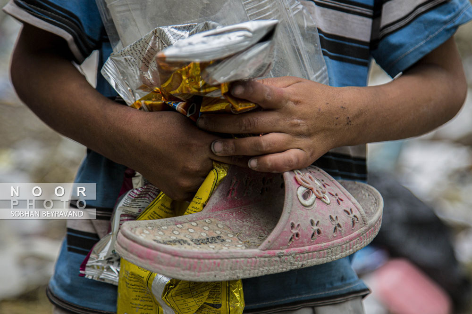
The camera sees the pink sandal at a depth of 0.572 meters.
Measured from the camera, the spot at (364, 55) sits behind the spot at (267, 190) by 0.107 meters.
The spot at (126, 62) lies at roughly 0.590 meters from the camera.
